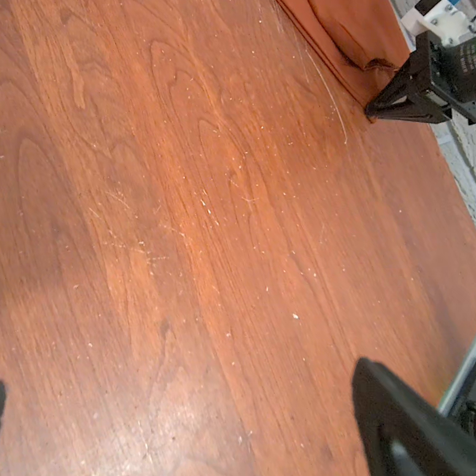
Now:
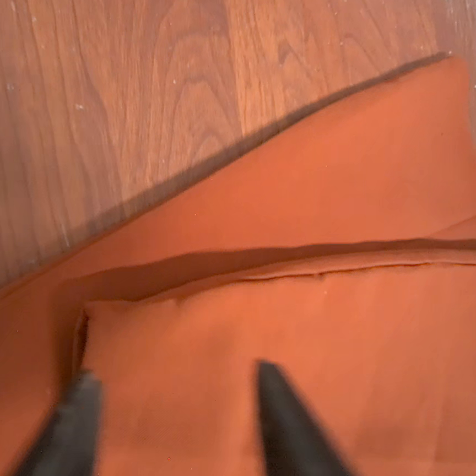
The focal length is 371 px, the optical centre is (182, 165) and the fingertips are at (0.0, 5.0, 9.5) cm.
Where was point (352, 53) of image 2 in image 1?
[133, 10]
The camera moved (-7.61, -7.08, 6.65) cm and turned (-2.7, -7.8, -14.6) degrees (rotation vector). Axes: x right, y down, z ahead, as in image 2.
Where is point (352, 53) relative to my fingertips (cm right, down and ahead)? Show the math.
Same point in image 1: (133, 10)
Lens distortion: small
Corrected for the turn = (133, 10) rotated by (2.7, 7.8, 14.6) degrees = (226, -12)
Disparity in x = 226 − 352 = -126 px
Pixels from centre = 226 − 182 = 44 px
Depth = (focal length × move right − pixels from centre × move ahead) ÷ disparity = (371 × (-7.61) − 44 × 6.65) ÷ (-126) = (-2823.31 − 292.6) ÷ (-126) = -3115.91 ÷ (-126) = 24.7 cm
Right of the camera ≈ 11.3 cm
Down from the camera ≈ -7.0 cm
Offset = (right, down, depth) − fingertips = (11.3, -7.0, 24.7) − (0.0, 5.0, 9.5) = (11.3, -12.0, 15.2) cm
If I closed now, would that point be between the fingertips? no
